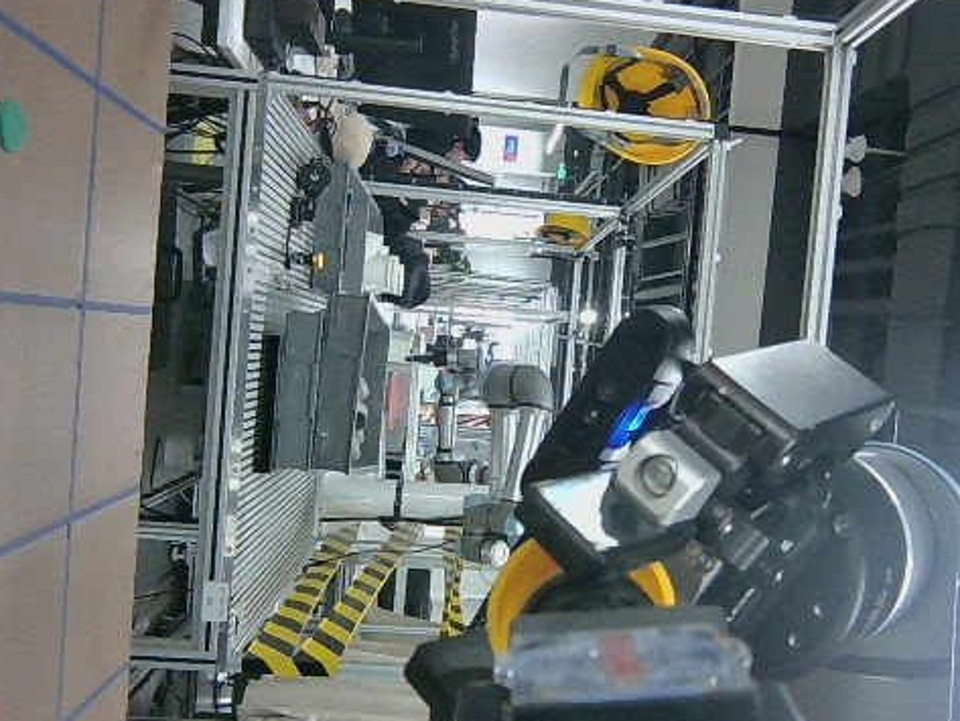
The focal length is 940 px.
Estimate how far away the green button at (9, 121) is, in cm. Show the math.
Actual size ≈ 3.7 cm
Edge pixels: (9, 100), (9, 151)
Size in the image = 151 − 100 = 51 px
Distance from the camera = focal length × actual size / size in the image = 940 × 3.7 / 51 = 68.2 cm
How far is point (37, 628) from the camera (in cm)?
98.9
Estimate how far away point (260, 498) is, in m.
2.05
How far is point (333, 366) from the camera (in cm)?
209.3
